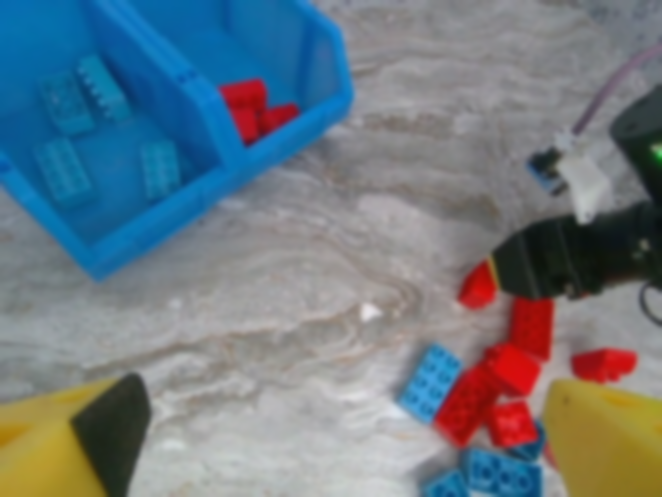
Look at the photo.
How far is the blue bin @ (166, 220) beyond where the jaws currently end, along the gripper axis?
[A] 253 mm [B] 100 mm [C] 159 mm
[A] 253 mm
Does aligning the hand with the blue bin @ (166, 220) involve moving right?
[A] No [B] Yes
[A] No
